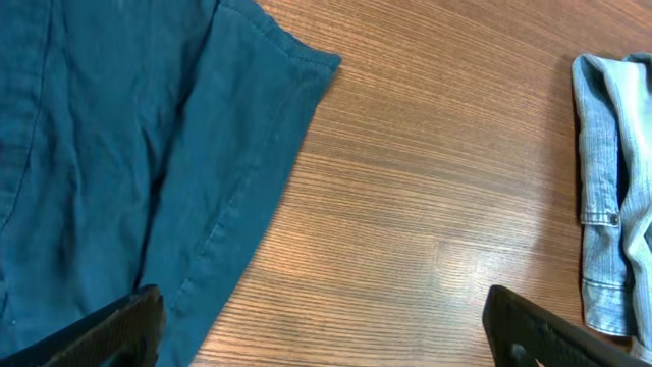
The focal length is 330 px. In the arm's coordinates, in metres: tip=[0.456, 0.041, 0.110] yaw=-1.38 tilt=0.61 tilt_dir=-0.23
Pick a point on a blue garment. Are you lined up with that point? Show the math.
Blue garment: pixel (612, 82)
Where the gripper would land if lowered straight down: (272, 254)
Error right in the picture: about 0.285 m
Error up in the picture: about 0.143 m
Picture right, in the arm's axes = (cos(yaw), sin(yaw)) = (cos(-1.38), sin(-1.38)) = (0.190, -0.982)
Picture up, in the arm's axes = (-sin(yaw), cos(yaw)) = (0.982, 0.190)
Move = error right * picture right + error up * picture up = 0.285 * (0.190, -0.982) + 0.143 * (0.982, 0.190) = (0.195, -0.253) m
New position = tip + move = (0.456, 0.041) + (0.195, -0.253) = (0.651, -0.212) m
Distance to move = sqrt(0.195^2 + (-0.253)^2) = 0.319 m
Lined up (within 0.02 m)? 0.319 >= 0.02, so no
